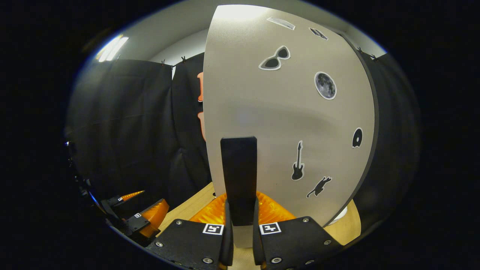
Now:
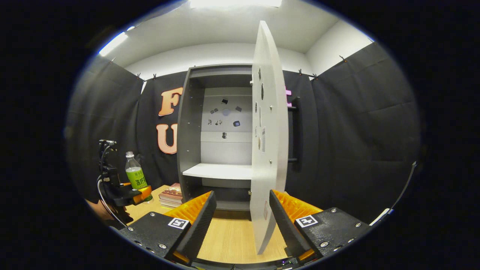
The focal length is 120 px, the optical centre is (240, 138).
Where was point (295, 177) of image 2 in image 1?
hidden
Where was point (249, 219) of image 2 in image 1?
hidden
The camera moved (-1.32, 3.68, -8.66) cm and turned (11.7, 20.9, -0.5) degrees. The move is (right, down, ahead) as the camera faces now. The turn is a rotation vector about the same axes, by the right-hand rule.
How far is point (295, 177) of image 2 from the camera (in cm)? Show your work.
In image 1: hidden, so can't triangulate
Depth ≈ 95.8 cm
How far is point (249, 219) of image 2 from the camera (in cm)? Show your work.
In image 1: hidden, so can't triangulate
Depth ≈ 49.3 cm
